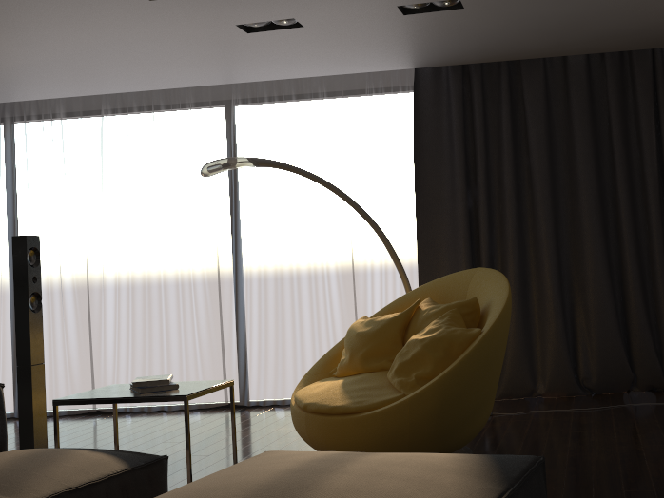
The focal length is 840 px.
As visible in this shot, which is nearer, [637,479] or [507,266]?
[637,479]

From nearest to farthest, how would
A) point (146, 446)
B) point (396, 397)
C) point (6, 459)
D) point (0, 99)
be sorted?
point (6, 459), point (396, 397), point (146, 446), point (0, 99)

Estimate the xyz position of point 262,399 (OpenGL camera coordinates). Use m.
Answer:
(-0.55, -1.20, -6.81)

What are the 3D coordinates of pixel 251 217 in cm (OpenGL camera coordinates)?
(-64, 26, -686)

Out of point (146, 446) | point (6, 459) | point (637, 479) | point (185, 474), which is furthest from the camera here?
point (146, 446)

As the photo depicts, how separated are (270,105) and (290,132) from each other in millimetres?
310

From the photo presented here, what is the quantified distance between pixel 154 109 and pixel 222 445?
9.79 ft

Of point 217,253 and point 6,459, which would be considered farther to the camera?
point 217,253

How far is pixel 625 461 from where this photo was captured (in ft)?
13.2

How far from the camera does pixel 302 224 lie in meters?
6.79

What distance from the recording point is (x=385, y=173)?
21.8ft

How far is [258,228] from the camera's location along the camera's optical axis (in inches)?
272

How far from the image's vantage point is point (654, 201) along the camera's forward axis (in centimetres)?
581

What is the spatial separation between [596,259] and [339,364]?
2.23m

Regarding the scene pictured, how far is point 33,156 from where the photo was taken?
724 cm

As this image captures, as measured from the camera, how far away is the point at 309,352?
675cm

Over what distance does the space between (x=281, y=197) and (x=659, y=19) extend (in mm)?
3210

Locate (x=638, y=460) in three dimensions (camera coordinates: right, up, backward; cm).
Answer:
(152, -105, -402)

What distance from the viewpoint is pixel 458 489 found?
7.35 ft

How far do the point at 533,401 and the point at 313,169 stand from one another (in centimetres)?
251

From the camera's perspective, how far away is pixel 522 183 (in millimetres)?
6157

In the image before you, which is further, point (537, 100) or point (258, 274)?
point (258, 274)

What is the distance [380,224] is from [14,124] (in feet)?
10.3
